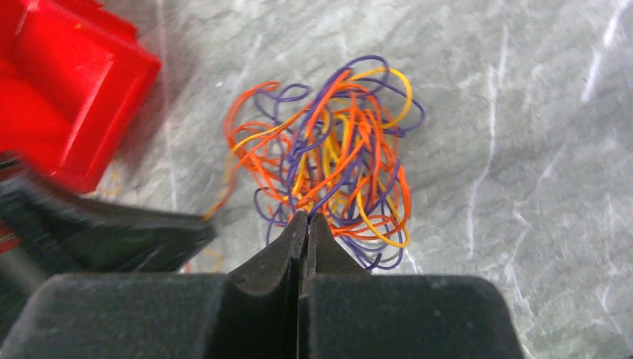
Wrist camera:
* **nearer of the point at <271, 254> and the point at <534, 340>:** the point at <271, 254>
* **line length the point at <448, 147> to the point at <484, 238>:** 5.8 centimeters
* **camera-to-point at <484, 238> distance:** 19.2 centimeters
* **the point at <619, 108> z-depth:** 16.6 centimeters
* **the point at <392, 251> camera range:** 20.9 centimeters
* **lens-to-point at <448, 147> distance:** 19.3 centimeters
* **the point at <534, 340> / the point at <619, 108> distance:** 13.7 centimeters
